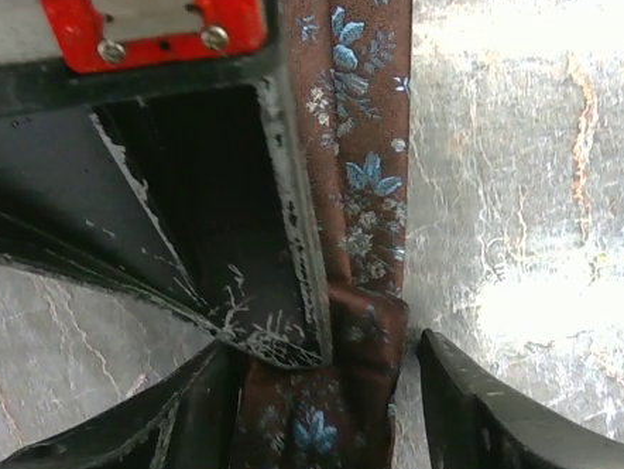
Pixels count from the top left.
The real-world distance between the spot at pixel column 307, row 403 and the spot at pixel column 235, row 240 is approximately 5.0 centimetres.
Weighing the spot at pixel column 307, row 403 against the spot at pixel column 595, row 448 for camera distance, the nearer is the spot at pixel column 595, row 448.
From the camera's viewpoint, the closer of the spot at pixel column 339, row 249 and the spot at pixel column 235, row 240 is the spot at pixel column 235, row 240.
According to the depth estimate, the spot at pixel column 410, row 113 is 13.6 centimetres from the camera.
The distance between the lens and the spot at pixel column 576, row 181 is 13.8 centimetres.
